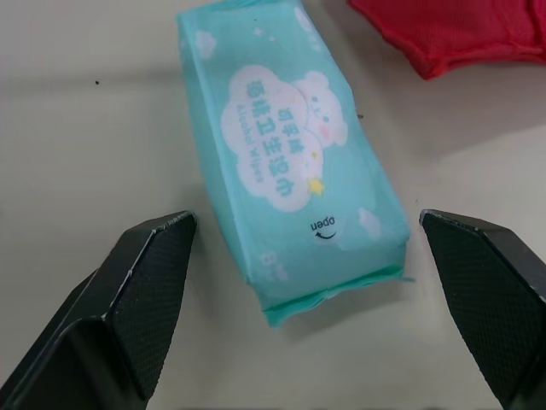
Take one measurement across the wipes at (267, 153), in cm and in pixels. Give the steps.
Physical size ~ 4.7 cm
Endpoints: (205, 178), (358, 119)
Size in pixels = sqrt((358 - 205)**2 + (178 - 119)**2) = 164 px
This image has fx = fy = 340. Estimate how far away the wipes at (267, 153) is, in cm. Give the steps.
Distance from the camera = focal length * physical size / size in pixels = 340 * 4.7 / 164 = 9.7 cm
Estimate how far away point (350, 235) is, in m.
0.086
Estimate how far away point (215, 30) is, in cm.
10.1
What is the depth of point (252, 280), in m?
0.081
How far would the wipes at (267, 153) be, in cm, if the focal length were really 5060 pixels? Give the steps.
Distance from the camera = focal length * physical size / size in pixels = 5060 * 4.7 / 164 = 145.0 cm
